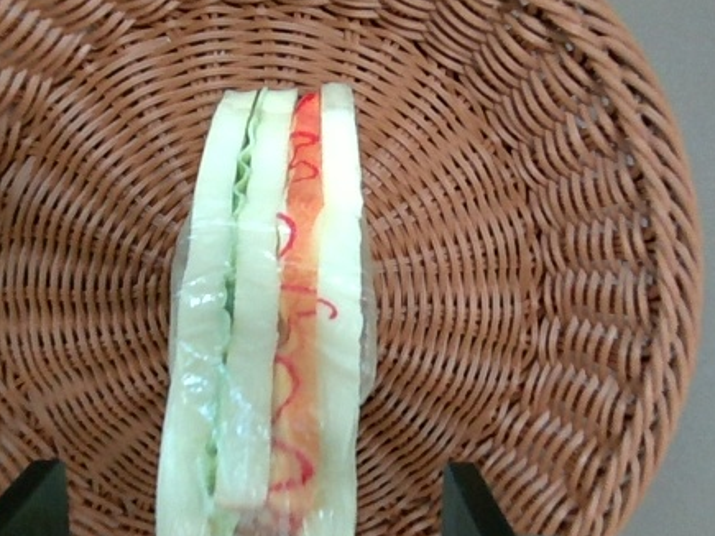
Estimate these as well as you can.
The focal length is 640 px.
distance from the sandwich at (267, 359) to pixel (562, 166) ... 13.7 centimetres.
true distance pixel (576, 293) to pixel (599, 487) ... 6.9 centimetres.
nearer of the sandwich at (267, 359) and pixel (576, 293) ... The sandwich at (267, 359).
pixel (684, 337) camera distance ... 21.8 centimetres.
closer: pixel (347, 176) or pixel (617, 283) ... Pixel (347, 176).
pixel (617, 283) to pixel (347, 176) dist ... 10.7 centimetres.
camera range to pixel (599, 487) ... 22.6 centimetres.
